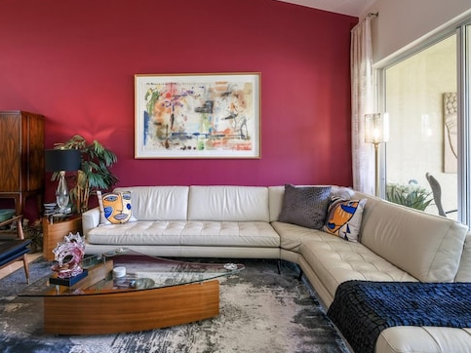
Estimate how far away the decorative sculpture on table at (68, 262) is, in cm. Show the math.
Opposite edges: (69, 233), (68, 286)
Actual span ≈ 36.1 cm
Apparent span = √((69 - 68)² + (286 - 233)²) = 53 px
Focal length ≈ 290 px
Depth = focal length × actual span / apparent span = 290 × 36.1 / 53 = 197.5 cm
